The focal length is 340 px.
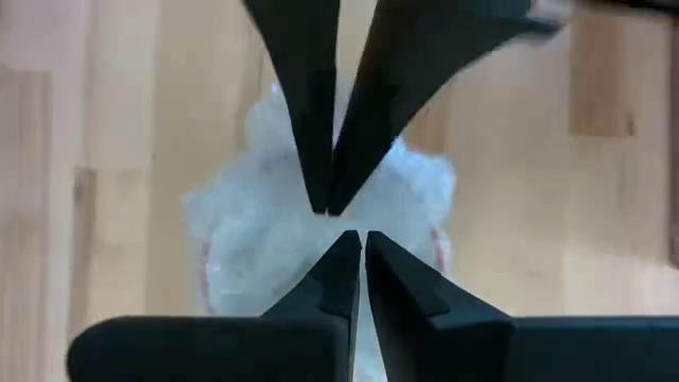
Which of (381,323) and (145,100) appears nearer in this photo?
(381,323)

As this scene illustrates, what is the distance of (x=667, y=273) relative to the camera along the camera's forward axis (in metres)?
0.22

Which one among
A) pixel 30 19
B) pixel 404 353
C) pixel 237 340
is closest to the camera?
pixel 237 340

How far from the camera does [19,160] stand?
0.630 feet

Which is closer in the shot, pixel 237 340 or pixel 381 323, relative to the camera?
pixel 237 340

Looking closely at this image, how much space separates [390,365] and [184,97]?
0.18 meters

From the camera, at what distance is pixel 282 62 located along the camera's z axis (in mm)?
67

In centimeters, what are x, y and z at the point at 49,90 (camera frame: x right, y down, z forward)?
(-16.4, -5.7, 19.2)

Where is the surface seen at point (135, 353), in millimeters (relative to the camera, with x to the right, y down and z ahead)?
(-22, 17, 36)

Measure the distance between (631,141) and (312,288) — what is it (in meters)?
0.24

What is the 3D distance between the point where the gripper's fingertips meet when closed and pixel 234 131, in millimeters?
127

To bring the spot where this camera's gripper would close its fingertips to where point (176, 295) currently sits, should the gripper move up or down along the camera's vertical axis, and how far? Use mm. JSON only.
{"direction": "down", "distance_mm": 42}

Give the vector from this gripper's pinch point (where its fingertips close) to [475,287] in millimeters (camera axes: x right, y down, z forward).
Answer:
(74, 40, 102)

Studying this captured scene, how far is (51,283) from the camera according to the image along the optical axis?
0.641 ft

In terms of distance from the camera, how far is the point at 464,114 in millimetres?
207

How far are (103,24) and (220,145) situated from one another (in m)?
0.09

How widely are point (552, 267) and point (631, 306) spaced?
0.06 m

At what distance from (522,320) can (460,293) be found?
0.03 metres

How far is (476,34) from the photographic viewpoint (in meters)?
0.06

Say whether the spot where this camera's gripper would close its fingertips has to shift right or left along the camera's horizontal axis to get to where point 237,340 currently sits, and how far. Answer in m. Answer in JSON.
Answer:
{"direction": "left", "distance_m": 0.021}

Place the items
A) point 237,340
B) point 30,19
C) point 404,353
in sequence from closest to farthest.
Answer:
point 237,340 → point 404,353 → point 30,19

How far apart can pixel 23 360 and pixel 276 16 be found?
0.25 m

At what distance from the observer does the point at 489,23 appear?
0.06 meters

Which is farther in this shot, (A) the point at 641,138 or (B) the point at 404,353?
(A) the point at 641,138

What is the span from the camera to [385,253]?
8.7 cm

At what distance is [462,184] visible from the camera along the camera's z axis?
0.684ft

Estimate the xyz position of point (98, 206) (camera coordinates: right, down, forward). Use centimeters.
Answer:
(-13.9, 0.8, 19.6)
